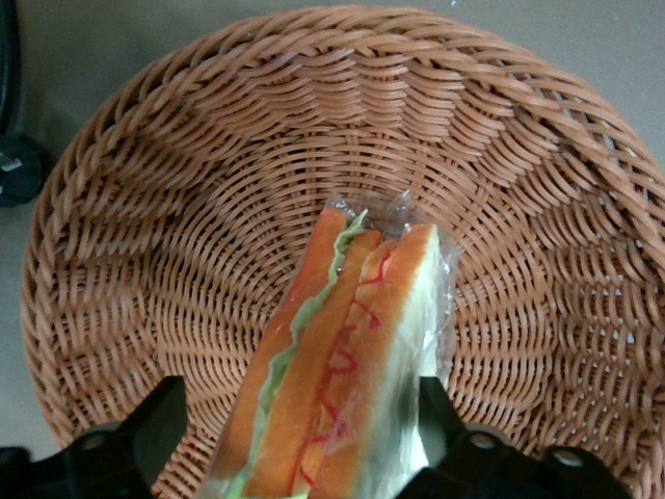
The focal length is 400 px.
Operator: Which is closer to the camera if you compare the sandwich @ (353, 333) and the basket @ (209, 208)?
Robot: sandwich
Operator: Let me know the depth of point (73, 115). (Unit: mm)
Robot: 207
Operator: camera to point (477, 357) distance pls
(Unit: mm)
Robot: 209
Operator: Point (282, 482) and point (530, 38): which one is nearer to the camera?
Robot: point (282, 482)
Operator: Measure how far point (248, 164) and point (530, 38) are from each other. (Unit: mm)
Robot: 141
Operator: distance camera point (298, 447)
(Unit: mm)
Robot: 105
